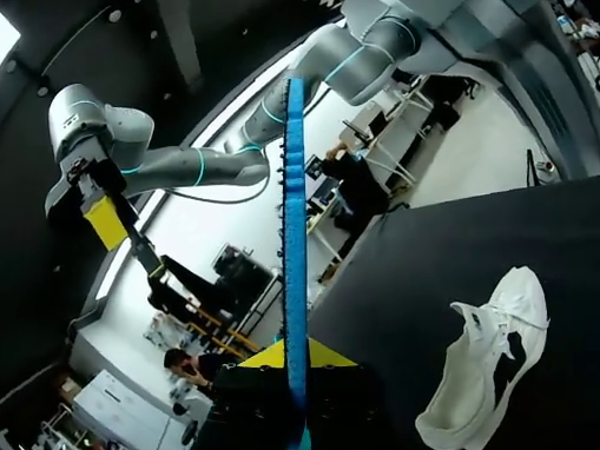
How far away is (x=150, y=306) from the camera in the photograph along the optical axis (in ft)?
9.804

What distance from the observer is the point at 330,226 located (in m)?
3.338

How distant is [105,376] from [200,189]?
2.919 meters

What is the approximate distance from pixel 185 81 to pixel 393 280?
118.77 inches

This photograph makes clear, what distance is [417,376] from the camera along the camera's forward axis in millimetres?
357

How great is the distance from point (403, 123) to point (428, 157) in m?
1.024

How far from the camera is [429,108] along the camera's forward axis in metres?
3.322

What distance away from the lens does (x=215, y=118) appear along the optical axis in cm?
287.7

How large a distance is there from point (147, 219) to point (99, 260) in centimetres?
93.3

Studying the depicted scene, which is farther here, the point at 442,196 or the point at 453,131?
the point at 453,131

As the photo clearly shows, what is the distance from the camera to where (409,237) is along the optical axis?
0.741m

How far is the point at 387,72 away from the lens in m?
0.418

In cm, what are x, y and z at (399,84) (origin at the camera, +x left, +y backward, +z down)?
(-169.6, -358.2, -247.8)

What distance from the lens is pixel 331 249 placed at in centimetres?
302.6

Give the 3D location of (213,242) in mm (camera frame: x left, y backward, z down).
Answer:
(1148, -3182, 216)

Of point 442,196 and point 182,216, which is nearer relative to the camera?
point 442,196

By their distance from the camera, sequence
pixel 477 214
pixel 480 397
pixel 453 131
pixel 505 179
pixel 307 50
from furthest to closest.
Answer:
pixel 453 131
pixel 505 179
pixel 477 214
pixel 307 50
pixel 480 397

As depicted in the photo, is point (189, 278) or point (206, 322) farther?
point (206, 322)

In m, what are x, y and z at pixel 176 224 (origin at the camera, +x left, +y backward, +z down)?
(1.697, -3.128, -0.033)

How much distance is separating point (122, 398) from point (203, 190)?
301.5cm

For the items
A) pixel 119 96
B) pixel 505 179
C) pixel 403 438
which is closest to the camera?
pixel 403 438

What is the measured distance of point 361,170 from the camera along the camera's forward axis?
92.02 inches

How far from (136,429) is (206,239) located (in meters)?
2.663
